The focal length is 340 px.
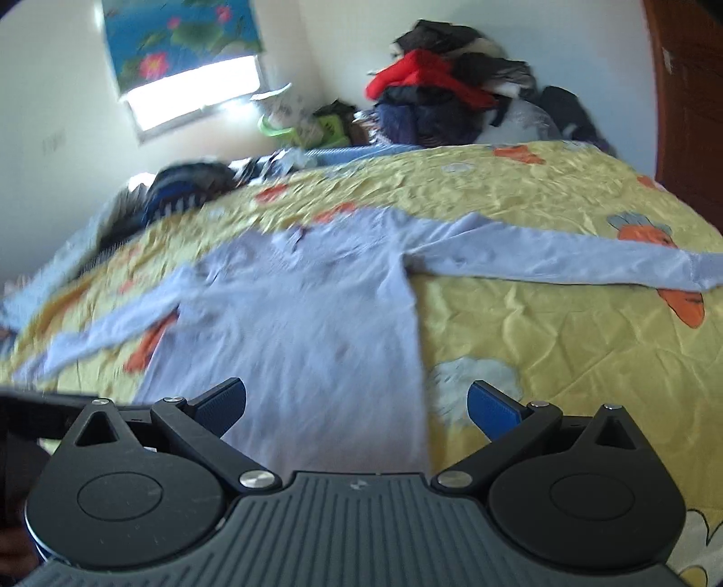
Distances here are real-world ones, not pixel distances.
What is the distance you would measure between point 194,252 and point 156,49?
7.214 ft

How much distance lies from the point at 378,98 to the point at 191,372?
178.8 centimetres

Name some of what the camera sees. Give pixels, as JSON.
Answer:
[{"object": "window", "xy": [194, 94]}]

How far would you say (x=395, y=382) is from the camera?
229 mm

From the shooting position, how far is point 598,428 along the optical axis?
0.065m

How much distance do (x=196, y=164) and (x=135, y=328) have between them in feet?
2.154

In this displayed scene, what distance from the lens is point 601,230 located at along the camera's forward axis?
321mm

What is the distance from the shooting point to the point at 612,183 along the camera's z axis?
16.37 inches

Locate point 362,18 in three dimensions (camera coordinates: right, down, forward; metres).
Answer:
(0.040, -2.171, 1.891)

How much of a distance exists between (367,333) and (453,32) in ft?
5.938

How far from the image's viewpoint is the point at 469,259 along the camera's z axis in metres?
0.329

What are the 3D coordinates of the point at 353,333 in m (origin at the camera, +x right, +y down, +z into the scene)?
(-0.003, 0.026, 0.281)

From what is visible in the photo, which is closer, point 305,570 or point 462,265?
point 305,570

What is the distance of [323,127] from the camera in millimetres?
2300

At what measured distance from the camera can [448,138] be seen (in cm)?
145.5

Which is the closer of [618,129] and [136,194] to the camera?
[136,194]

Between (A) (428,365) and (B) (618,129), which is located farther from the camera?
(B) (618,129)

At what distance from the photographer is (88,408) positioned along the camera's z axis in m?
0.067
